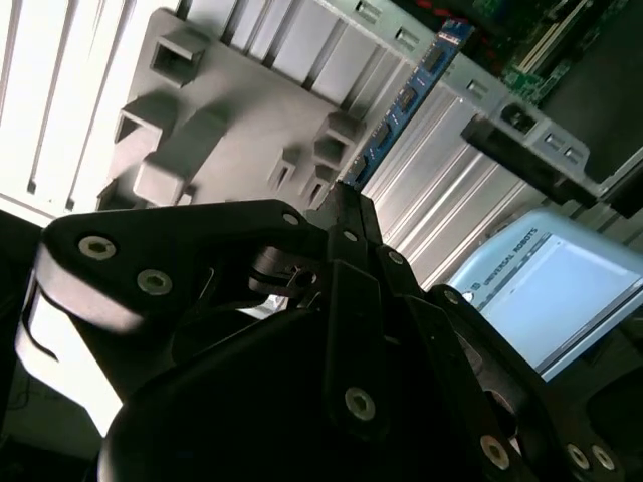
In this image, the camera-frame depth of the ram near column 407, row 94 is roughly 169 mm.
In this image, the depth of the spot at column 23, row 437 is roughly 1897 mm.
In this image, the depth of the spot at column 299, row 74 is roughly 353 mm.
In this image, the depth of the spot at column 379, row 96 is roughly 363 mm.
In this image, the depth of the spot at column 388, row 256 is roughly 129 mm.
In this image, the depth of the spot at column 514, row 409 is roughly 101 mm.
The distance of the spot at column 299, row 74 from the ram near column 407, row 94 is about 210 mm.
